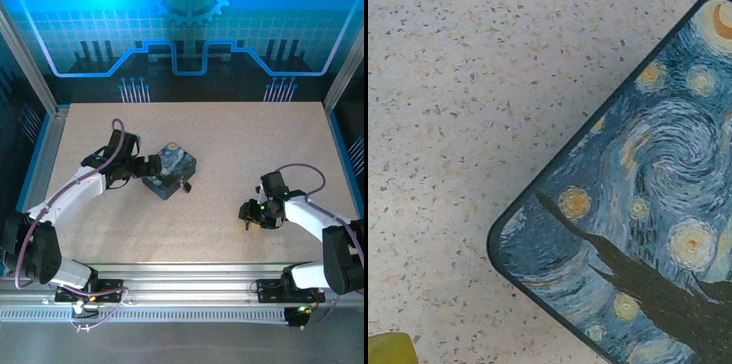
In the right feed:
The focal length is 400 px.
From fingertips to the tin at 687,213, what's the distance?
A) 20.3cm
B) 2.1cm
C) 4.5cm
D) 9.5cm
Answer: D)
